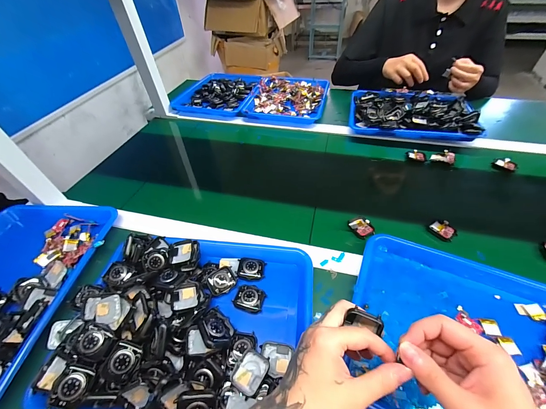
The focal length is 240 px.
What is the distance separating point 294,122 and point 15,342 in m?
0.724

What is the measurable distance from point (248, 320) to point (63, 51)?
53.24 inches

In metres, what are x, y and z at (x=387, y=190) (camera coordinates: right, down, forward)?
(0.498, -0.062, 1.056)

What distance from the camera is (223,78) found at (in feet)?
3.110

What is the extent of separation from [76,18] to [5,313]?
49.41 inches

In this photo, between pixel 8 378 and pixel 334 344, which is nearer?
pixel 334 344

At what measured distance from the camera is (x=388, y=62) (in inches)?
28.02

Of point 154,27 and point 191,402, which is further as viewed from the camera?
point 154,27

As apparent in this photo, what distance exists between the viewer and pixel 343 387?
207mm

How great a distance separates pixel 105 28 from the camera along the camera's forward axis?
1165mm

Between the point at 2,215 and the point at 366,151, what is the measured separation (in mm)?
838

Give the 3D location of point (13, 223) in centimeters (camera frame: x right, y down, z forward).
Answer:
(-51.4, 3.9, 48.2)

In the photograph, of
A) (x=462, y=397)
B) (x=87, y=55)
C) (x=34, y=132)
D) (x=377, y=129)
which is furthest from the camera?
(x=87, y=55)

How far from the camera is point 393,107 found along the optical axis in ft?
2.197

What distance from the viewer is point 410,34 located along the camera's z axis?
2.566 ft

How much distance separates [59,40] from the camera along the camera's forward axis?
100.4 centimetres

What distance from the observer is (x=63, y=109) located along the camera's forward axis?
1.070 m

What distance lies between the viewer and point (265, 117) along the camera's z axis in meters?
0.751

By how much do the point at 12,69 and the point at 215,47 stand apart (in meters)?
1.206

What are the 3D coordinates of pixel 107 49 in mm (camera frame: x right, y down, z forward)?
(-815, -761, 1196)

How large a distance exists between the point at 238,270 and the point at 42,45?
123.3 cm

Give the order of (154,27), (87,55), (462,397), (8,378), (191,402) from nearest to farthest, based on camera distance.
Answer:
(462,397) < (191,402) < (8,378) < (87,55) < (154,27)

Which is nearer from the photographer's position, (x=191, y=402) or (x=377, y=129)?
(x=191, y=402)
